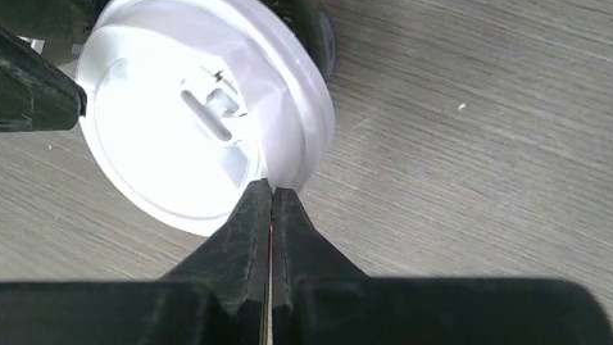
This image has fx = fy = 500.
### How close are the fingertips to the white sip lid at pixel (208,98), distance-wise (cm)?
That's about 3.6 centimetres.

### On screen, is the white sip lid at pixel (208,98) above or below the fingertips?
The white sip lid at pixel (208,98) appears above the fingertips in the 2D image.

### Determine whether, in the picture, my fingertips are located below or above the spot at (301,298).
In the picture, the fingertips are above the spot at (301,298).

